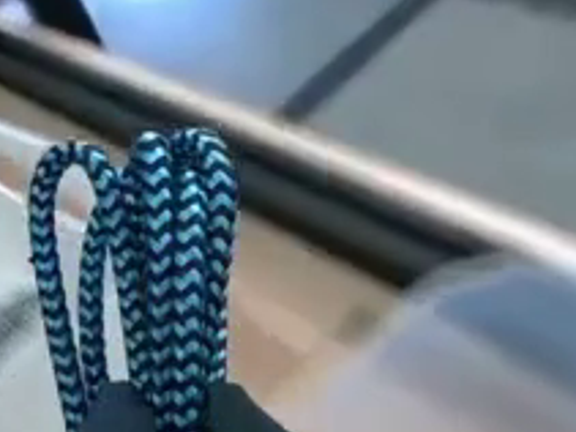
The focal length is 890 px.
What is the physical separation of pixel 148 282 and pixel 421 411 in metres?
0.155

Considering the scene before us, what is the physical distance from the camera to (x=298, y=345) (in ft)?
0.873

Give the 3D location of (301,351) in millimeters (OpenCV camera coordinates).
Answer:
(3, 40, 264)

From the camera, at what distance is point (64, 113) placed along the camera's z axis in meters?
0.370

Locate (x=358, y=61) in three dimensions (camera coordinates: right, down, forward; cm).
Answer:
(11.7, -27.3, 167.0)

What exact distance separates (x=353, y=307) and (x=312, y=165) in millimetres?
55

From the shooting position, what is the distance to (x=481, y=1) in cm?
170.4

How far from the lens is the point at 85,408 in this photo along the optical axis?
11.1 centimetres

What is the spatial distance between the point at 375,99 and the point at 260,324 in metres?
1.341

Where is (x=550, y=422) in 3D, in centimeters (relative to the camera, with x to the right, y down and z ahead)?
(6.3, 5.1, 23.1)

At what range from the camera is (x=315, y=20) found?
5.901 ft

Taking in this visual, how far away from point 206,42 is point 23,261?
1.599m

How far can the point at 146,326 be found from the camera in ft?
0.335

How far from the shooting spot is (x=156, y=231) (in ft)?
0.332

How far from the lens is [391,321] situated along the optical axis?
0.263 m

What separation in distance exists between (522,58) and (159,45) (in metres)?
0.729

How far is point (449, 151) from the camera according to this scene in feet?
4.795
